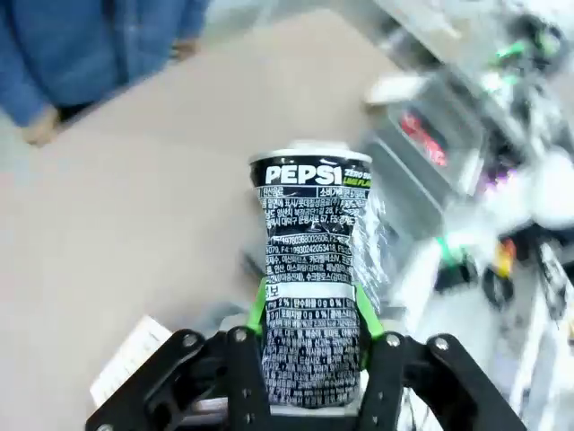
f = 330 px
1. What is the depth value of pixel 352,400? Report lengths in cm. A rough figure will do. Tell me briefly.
11 cm from the camera.
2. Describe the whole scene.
A black gripper with green parts is holding up a drink can covered in white printed text, above a plain brownish surface. A person in blue clothing is partly visible at the upper left. The right side is blurry and cluttered, with a grey container and various other items.
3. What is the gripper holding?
A black Pepsi can
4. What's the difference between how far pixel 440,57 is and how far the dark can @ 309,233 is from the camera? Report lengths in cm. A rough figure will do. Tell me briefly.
Pixel 440,57 is farther by 126 cm.
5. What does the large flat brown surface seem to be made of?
It could be cardboard or wood, but it is too blurry to be sure.
